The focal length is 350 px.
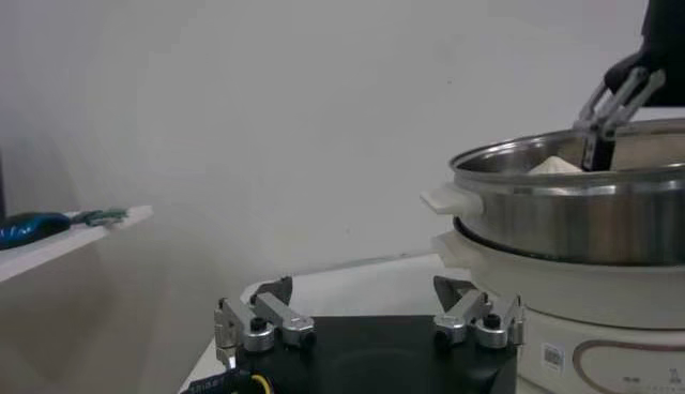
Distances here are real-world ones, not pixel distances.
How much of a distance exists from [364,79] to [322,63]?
8.2 cm

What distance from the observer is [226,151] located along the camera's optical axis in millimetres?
685

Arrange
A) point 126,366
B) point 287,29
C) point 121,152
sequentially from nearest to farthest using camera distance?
point 287,29, point 121,152, point 126,366

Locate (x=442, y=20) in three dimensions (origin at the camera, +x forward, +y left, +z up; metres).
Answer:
(0.621, -0.172, 0.318)

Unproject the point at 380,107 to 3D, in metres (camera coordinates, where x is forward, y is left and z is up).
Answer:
(0.658, -0.065, 0.173)

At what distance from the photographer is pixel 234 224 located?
2.359 ft

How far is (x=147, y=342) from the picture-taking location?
2.589 feet

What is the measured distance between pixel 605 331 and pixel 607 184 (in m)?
0.118

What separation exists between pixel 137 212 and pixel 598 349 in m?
0.635

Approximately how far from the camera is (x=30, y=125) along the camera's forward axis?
0.684m

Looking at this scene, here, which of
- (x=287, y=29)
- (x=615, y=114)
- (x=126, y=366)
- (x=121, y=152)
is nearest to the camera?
(x=615, y=114)

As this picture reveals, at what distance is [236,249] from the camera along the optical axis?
731 mm

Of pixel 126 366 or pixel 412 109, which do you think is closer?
pixel 412 109

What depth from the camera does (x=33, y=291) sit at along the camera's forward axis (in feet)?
2.519

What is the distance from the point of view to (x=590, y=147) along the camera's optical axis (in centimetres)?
28.9

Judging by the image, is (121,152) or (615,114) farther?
(121,152)

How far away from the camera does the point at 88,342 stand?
2.603ft

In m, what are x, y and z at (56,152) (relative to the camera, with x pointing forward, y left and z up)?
(0.695, 0.579, 0.096)

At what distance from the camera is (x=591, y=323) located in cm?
28.0

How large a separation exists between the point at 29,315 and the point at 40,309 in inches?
1.20

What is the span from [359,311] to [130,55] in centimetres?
62.2

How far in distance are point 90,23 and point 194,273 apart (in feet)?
1.688

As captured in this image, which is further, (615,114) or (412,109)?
(412,109)
